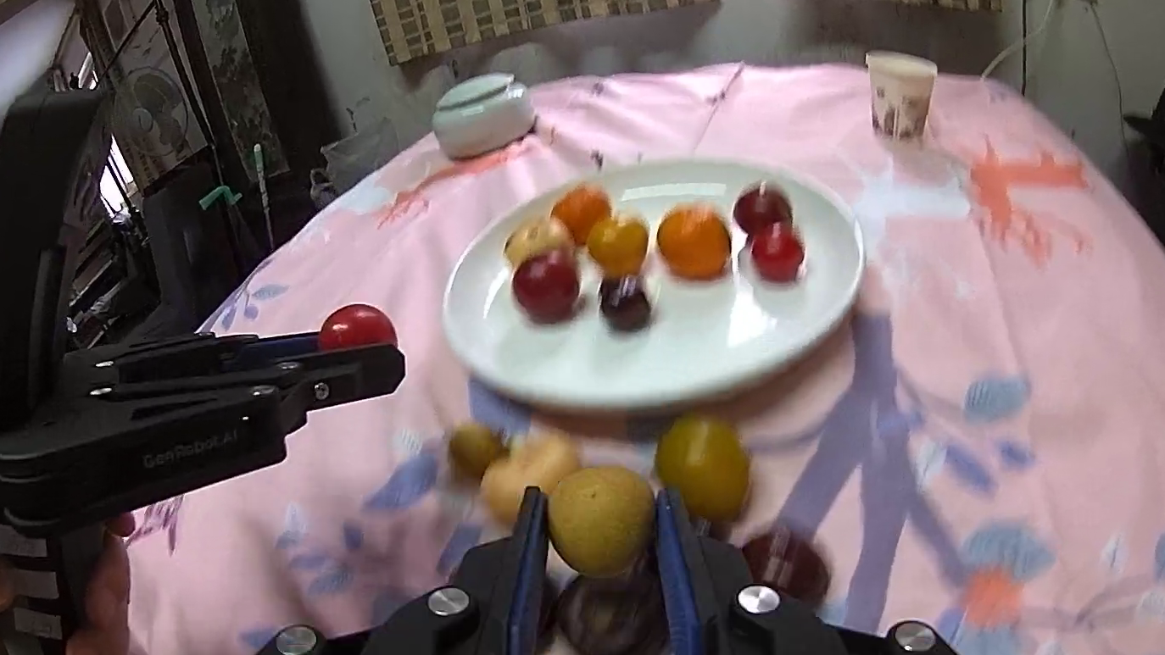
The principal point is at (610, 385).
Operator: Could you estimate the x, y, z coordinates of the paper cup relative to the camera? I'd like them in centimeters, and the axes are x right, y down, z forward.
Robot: (26.6, -26.3, 36.1)
